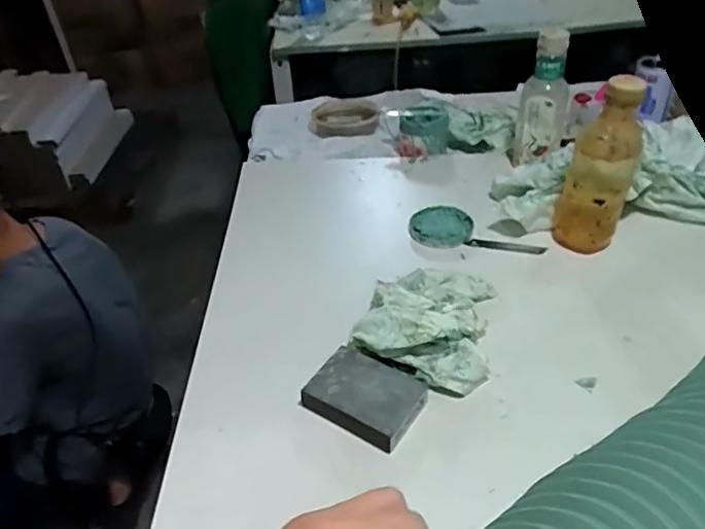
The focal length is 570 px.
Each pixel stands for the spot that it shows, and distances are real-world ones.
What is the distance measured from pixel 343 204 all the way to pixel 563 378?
40.3 cm

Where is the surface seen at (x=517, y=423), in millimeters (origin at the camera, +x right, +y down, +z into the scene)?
(149, 144, 518)

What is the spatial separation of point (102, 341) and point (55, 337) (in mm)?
127

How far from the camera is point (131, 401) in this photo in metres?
1.187

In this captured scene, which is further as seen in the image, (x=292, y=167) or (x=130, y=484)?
(x=130, y=484)

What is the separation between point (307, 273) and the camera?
2.510ft

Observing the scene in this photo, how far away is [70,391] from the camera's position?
3.658ft

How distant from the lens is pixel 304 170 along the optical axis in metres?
0.932

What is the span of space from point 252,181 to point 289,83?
2.576ft

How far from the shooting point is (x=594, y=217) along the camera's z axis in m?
0.669

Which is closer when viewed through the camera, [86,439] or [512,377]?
[512,377]

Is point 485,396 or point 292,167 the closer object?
point 485,396

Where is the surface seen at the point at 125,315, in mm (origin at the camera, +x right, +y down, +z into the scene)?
(-482, 108, 1211)

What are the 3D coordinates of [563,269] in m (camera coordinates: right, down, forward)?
(0.255, 0.006, 0.691)

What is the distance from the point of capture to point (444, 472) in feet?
1.663

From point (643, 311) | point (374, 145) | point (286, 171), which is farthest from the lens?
point (374, 145)

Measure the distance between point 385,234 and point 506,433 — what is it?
36.9cm

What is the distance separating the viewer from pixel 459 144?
3.141ft

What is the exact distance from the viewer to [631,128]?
61.3cm

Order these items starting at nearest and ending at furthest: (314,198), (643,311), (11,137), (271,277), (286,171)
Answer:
(643,311) → (271,277) → (314,198) → (286,171) → (11,137)

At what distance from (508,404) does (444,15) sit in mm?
1267

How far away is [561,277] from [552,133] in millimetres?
266

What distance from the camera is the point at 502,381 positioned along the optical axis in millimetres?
557
